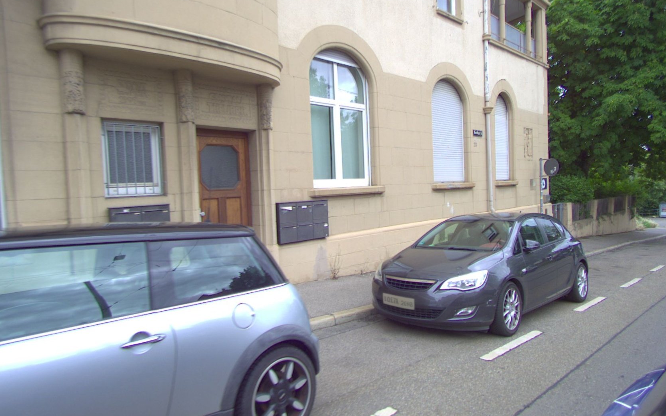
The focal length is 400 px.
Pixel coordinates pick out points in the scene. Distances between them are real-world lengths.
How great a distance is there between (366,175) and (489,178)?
16.8 ft

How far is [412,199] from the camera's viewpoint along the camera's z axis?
9.42 m

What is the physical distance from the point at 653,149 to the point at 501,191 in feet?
49.2

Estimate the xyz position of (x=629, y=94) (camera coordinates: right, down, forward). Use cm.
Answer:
(1110, -410, 1560)

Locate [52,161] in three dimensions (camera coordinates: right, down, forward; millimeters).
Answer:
(-3299, -534, 4471)

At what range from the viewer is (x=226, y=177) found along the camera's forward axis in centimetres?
728

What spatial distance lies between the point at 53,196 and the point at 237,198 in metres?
2.68

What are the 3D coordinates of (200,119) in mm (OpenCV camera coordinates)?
(-1960, -1261, 5725)

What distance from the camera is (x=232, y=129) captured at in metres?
6.40

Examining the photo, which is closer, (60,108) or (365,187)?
(60,108)

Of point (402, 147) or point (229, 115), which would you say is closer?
point (229, 115)

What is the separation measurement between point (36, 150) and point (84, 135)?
1.74ft

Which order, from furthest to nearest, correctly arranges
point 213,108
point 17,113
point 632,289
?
point 632,289 > point 213,108 > point 17,113

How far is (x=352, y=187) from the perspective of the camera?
789 cm

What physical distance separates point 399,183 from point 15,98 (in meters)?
7.06

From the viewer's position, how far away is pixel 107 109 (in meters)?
4.87

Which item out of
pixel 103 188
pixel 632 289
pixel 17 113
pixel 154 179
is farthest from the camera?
pixel 632 289

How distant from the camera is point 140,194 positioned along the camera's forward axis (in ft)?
17.3

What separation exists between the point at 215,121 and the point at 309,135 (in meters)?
2.39

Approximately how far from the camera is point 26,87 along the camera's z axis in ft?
14.0

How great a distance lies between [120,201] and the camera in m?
5.00

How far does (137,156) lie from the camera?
208 inches

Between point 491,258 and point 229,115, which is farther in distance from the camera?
point 229,115
